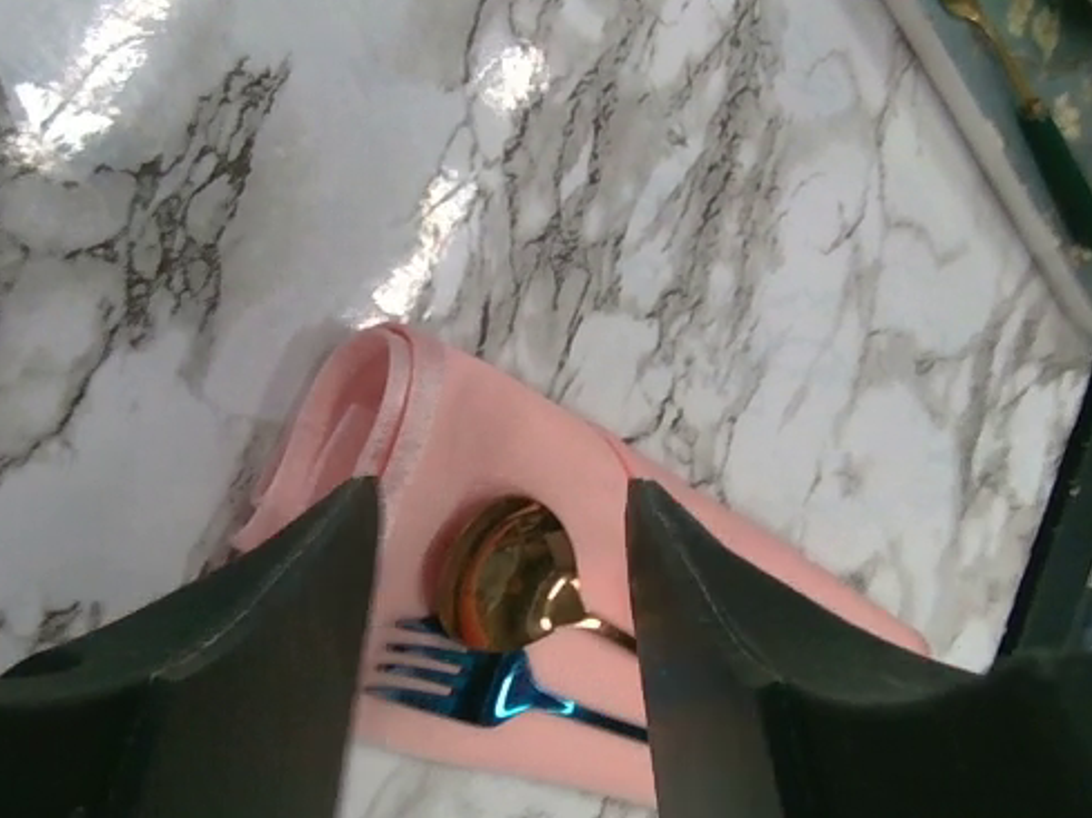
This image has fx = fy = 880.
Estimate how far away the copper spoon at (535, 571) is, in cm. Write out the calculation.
Physical span ≈ 3.5 cm
Opposite edges: (535, 501), (535, 640)
Span in pixels = 640 − 501 = 139 px
Depth = focal length × physical span ÷ span in pixels = 880 × 3.5 ÷ 139 = 22.2 cm
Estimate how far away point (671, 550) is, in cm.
10.7
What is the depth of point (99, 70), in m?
0.174
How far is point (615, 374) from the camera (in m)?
0.254
